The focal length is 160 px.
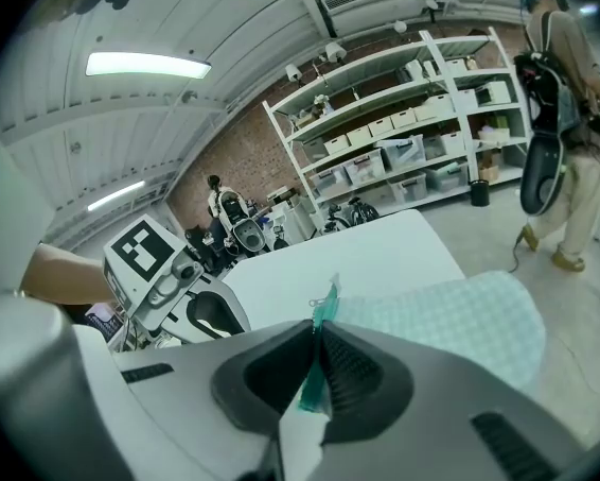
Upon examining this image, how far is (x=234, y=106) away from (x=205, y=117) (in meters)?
0.694

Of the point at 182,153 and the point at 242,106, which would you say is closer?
the point at 242,106

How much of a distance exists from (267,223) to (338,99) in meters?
2.036

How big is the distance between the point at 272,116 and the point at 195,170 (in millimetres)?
2688

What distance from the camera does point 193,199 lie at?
3798 mm

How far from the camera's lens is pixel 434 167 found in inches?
53.82

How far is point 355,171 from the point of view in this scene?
156.8cm

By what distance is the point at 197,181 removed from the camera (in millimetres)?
3437

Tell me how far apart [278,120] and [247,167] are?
1017 mm

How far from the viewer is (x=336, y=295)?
0.867 ft

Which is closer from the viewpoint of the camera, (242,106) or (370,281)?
(370,281)

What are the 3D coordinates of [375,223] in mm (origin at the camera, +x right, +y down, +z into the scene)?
(208, -48, 411)

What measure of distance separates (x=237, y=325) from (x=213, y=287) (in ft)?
0.195

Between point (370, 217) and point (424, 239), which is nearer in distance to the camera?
point (424, 239)

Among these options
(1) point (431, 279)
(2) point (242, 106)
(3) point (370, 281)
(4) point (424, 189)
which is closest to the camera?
(1) point (431, 279)

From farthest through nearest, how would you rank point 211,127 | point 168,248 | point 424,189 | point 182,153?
point 182,153 → point 211,127 → point 424,189 → point 168,248

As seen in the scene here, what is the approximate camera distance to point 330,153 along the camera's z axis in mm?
1674

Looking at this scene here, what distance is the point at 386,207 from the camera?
6.060ft

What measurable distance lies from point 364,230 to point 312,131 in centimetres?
187.4

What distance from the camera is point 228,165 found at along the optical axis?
294.6 centimetres

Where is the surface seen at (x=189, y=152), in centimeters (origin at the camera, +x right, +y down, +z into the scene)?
(-255.3, -199.2, 306.1)

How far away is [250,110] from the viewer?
2264 mm

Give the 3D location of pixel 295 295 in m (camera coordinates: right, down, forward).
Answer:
(-0.011, 0.114, 0.322)
